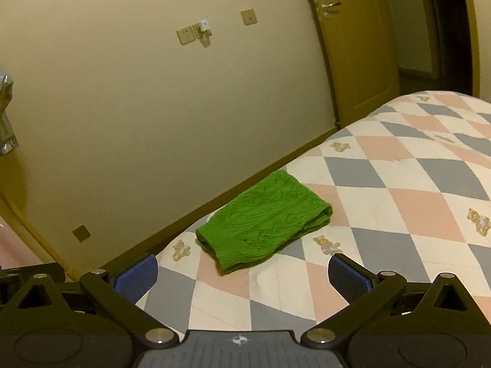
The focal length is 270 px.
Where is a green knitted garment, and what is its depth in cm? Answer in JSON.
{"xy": [265, 221], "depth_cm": 60.5}
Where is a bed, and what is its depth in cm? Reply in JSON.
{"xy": [425, 181], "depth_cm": 55.9}
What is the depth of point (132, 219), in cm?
150.0
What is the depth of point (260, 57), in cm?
146.2
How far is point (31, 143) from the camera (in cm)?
104.6
